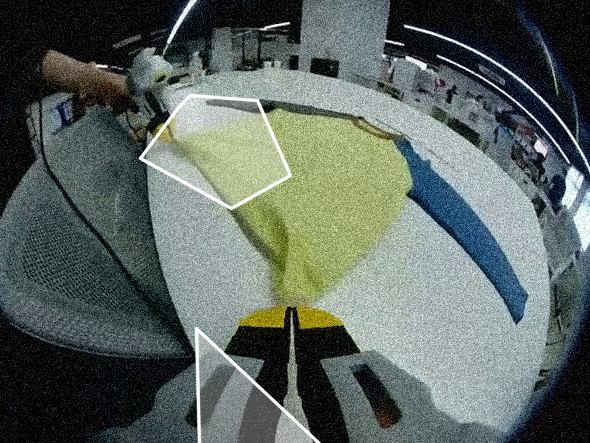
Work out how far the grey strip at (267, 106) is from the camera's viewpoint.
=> 46.4 centimetres
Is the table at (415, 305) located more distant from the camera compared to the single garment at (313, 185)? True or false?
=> False
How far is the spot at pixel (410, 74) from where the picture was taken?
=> 151.1 centimetres
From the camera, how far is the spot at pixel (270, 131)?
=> 34.2 centimetres
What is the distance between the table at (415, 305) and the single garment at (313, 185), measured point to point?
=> 18.1 centimetres
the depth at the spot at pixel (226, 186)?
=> 23.4 centimetres
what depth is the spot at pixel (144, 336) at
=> 10.2 centimetres
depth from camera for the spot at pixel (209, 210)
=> 21.1 centimetres
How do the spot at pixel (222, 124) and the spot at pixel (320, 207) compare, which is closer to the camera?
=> The spot at pixel (320, 207)
